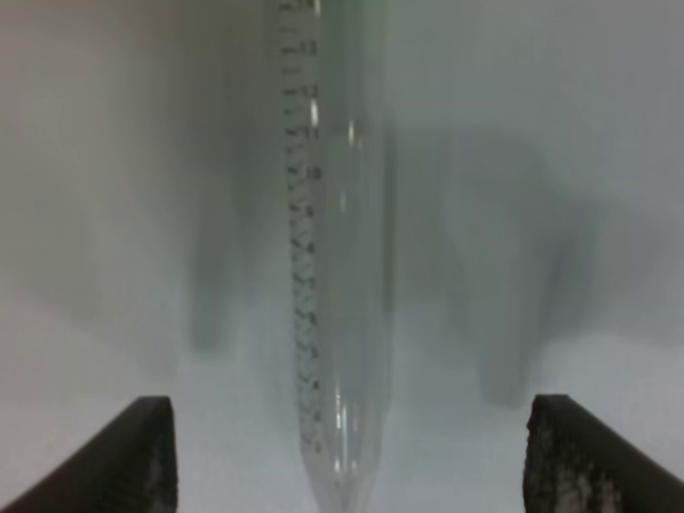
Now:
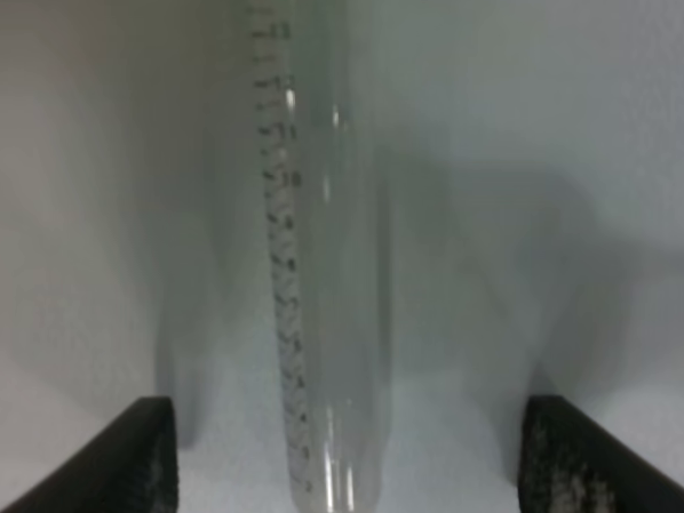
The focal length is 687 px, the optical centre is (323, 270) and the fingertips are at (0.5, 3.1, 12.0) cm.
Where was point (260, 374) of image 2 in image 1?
[274, 332]
